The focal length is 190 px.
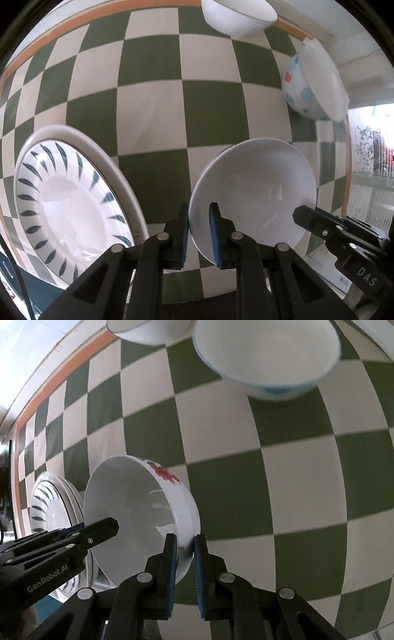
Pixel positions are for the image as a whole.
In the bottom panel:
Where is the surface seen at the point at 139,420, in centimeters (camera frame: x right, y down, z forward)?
(-6.9, -7.3, 22.0)

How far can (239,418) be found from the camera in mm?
179

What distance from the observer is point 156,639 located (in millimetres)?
211

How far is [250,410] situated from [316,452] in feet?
0.24

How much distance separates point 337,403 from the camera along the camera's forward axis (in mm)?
142

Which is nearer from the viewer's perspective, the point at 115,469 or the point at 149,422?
the point at 115,469

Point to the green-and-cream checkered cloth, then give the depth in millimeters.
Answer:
(280, 481), 165 millimeters

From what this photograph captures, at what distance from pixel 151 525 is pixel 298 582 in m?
0.15

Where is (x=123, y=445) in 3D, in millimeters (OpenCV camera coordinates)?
(-91, -44, 228)

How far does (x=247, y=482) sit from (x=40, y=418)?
0.47m

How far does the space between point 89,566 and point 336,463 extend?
0.29 metres

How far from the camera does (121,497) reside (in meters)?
0.17

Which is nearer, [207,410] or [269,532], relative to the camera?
[269,532]

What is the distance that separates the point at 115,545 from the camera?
0.538 ft

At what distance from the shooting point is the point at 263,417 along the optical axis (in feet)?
0.56

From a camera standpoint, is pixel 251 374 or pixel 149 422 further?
pixel 149 422

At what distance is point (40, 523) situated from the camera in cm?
26.5

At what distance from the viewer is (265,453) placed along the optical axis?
0.558 ft
